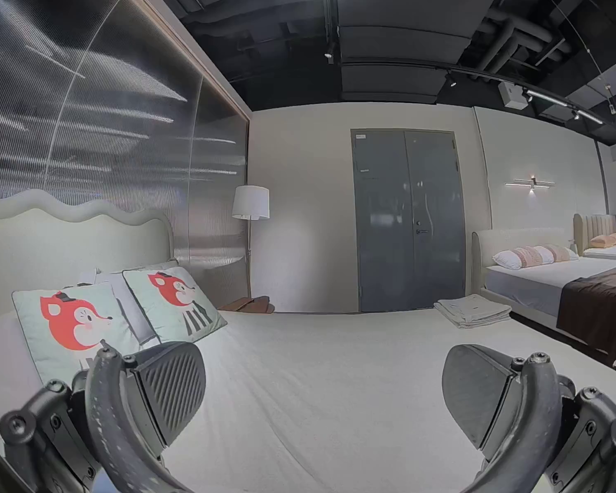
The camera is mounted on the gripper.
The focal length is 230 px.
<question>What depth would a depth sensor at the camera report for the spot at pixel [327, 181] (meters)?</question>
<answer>2.81</answer>
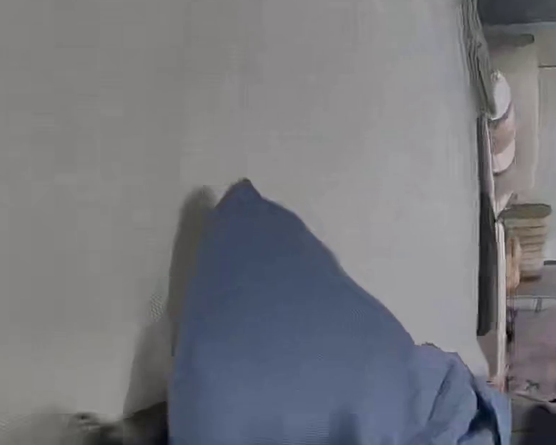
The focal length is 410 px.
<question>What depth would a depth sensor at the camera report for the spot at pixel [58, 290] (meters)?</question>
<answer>0.10</answer>
